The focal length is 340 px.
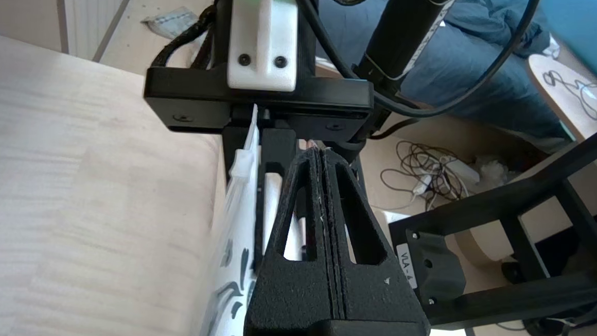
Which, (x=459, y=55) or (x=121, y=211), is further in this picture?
(x=459, y=55)

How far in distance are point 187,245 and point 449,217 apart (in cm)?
23.7

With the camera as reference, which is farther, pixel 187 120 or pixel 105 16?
pixel 105 16

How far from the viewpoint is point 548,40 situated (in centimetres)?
200.6

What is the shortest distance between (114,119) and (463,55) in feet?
5.360

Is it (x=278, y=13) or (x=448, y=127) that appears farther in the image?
(x=448, y=127)

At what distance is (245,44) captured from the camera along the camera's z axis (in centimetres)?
16.2

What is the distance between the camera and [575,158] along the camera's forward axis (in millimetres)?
239

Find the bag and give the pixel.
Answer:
(232, 238)

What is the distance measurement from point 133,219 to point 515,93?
5.914 feet

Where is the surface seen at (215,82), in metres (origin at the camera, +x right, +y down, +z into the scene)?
(-0.042, -0.044, 0.170)

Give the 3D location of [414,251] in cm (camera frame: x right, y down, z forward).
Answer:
(9.9, 7.1, 28.7)

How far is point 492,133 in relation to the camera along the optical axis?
1.893 metres

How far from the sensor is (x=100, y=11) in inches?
48.42

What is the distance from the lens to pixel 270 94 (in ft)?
0.566

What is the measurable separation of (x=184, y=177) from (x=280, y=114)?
0.646 ft

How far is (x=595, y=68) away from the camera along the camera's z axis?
203.6 centimetres

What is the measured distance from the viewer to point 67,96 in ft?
1.096
